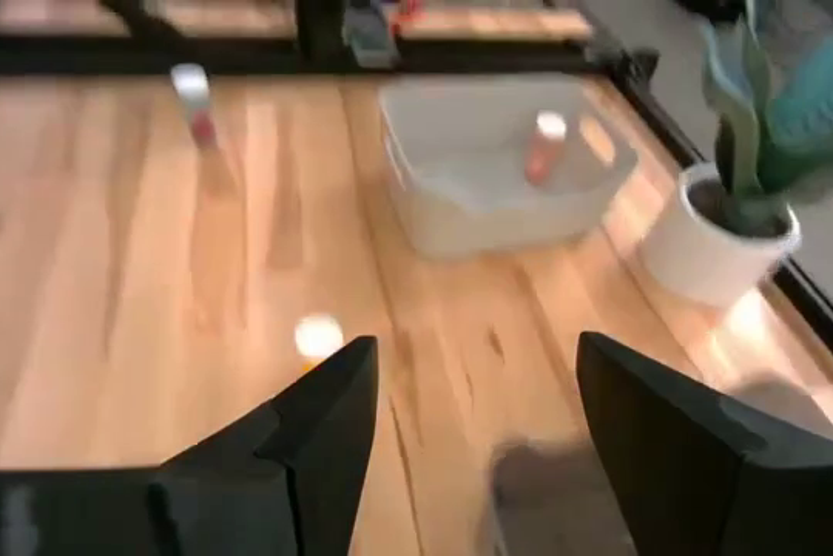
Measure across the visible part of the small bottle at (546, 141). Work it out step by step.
Real size ~ 6.9 cm
Endpoints: (534, 184), (555, 113)
Size in pixels = sqrt((555 - 534)**2 + (184 - 113)**2) = 74 px
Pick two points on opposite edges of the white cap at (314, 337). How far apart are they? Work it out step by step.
Real size ~ 2.7 cm
Endpoints: (296, 347), (339, 325)
Size in pixels = sqrt((339 - 296)**2 + (347 - 325)**2) = 48 px
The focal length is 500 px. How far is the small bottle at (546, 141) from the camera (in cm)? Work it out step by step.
Distance = focal length * real size / size in pixels = 500 * 6.9 / 74 = 46.6 cm
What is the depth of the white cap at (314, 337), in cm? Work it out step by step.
Distance = focal length * real size / size in pixels = 500 * 2.7 / 48 = 28.1 cm
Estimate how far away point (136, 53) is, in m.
0.523
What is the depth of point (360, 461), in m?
0.089
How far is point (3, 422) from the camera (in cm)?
29.0
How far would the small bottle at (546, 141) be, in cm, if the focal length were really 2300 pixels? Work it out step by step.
Distance = focal length * real size / size in pixels = 2300 * 6.9 / 74 = 214.5 cm
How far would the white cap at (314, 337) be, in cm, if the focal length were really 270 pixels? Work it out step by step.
Distance = focal length * real size / size in pixels = 270 * 2.7 / 48 = 15.2 cm
